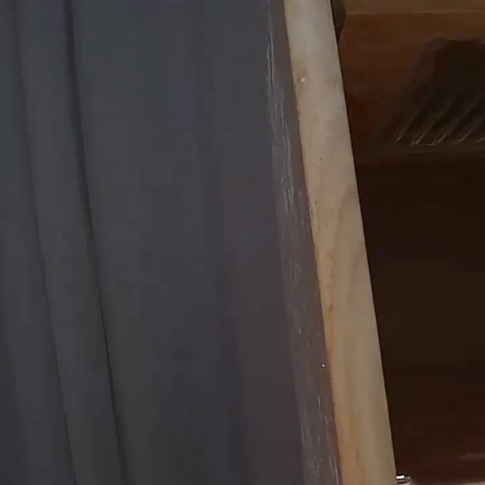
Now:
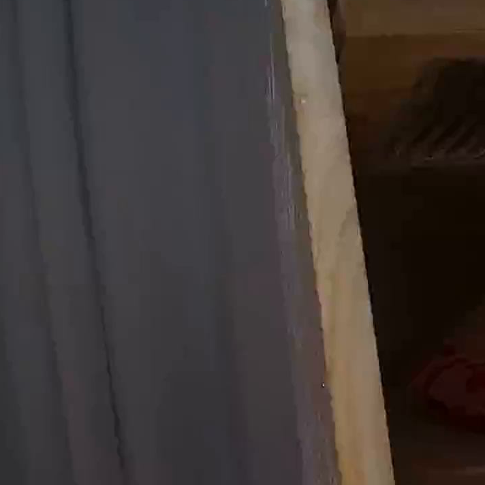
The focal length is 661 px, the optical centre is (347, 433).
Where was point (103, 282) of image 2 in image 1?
[103, 274]
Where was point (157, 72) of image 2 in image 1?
[157, 63]
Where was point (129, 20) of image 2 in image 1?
[129, 11]
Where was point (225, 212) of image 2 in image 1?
[226, 204]
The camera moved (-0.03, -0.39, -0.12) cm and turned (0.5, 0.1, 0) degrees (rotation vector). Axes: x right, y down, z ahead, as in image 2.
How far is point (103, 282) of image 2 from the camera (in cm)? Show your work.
In image 1: (103, 274)
Lens distortion: small
Without the rotation = (103, 274) rotated by (-0.5, -0.1, 0) degrees = (102, 280)
Parallax in y = 280 - 282 = -2 px, too small to triangulate
Estimated depth ≈ 98.5 cm
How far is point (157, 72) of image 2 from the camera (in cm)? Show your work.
In image 1: (157, 63)
Lens distortion: too large to triangulate
Estimated depth ≈ 95.3 cm
